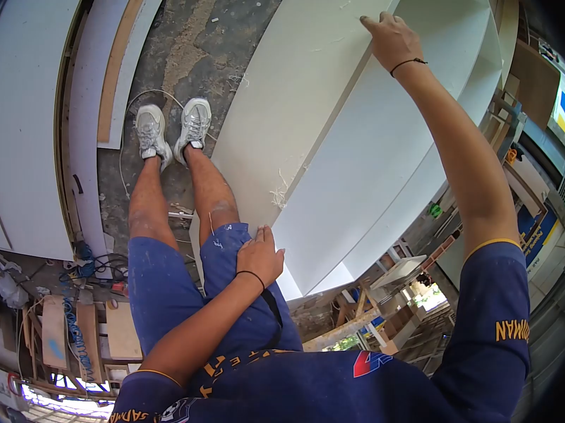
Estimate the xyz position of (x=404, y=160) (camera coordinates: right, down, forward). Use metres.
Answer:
(0.437, -0.179, 0.677)

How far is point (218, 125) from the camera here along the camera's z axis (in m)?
0.774

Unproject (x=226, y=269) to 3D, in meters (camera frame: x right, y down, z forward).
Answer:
(-0.113, 0.118, 0.423)

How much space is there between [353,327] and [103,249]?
10.429 ft

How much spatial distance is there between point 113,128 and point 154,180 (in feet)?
0.999

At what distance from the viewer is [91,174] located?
61.1cm

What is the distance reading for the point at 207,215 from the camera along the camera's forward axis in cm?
50.9

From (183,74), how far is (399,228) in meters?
1.327

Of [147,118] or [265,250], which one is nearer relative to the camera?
[265,250]

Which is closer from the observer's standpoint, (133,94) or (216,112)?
(133,94)

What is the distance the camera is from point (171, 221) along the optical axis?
0.988 m

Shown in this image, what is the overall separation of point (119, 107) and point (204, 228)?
53.5 cm

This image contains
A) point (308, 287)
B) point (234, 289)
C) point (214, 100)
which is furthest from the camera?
point (308, 287)

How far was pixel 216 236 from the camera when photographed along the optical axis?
17.82 inches

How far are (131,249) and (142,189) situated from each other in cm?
19.5

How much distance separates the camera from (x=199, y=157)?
651 mm

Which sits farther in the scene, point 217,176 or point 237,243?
point 217,176

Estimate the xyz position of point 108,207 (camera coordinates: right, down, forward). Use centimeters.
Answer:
(-78.1, -1.7, 75.6)

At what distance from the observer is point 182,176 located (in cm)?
86.3

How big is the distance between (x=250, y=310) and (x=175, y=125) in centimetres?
67.4

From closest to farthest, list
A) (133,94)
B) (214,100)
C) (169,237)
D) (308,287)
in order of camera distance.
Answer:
(169,237)
(133,94)
(214,100)
(308,287)

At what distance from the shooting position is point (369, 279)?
155.03 inches

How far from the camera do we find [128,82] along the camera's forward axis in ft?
1.570
